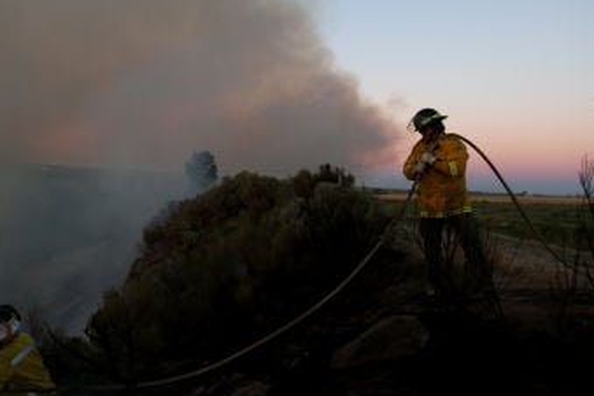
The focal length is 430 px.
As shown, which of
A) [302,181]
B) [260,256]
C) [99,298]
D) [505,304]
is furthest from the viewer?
[99,298]

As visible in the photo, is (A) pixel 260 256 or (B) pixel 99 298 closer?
(A) pixel 260 256

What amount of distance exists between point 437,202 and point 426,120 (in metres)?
1.10

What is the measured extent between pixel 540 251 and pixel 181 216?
11559 mm

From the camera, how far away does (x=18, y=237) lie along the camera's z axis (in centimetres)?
3670

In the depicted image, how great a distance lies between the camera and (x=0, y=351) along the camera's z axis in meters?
5.00

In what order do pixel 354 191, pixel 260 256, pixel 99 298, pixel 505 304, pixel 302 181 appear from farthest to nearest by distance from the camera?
pixel 99 298, pixel 302 181, pixel 354 191, pixel 260 256, pixel 505 304

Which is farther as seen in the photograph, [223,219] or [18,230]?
[18,230]

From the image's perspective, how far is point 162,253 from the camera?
47.1 feet

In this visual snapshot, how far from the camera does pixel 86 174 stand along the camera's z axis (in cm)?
5106

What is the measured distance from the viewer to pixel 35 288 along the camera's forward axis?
29517 millimetres

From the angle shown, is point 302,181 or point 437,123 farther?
point 302,181

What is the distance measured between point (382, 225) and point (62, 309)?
23.6 metres

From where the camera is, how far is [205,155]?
34.4 m

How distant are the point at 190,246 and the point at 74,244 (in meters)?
26.5

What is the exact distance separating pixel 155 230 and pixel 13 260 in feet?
81.8

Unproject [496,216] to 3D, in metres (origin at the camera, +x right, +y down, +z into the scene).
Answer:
(8.87, 0.66, 20.83)

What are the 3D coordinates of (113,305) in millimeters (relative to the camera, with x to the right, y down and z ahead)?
(-3093, 1770, 7170)

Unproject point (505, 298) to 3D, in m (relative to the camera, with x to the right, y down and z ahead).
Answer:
(2.58, 1.21, 5.99)

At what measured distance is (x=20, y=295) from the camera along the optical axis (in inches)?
1165

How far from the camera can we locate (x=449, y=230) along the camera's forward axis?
218 inches

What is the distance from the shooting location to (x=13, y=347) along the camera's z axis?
499 cm

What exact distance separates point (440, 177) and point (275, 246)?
10.9ft
